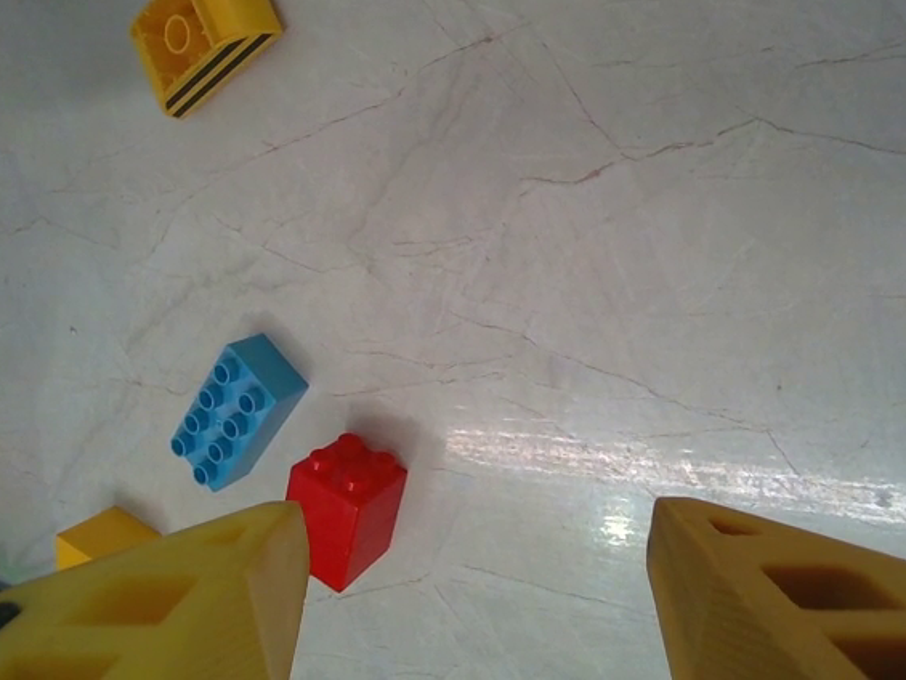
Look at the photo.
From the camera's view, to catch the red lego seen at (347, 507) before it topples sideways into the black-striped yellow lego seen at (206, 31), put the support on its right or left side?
left
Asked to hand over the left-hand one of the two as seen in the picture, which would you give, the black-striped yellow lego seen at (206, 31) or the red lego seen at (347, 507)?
the black-striped yellow lego
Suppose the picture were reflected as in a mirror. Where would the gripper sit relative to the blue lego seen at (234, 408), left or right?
left
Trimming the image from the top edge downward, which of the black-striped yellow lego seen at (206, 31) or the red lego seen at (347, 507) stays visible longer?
the red lego
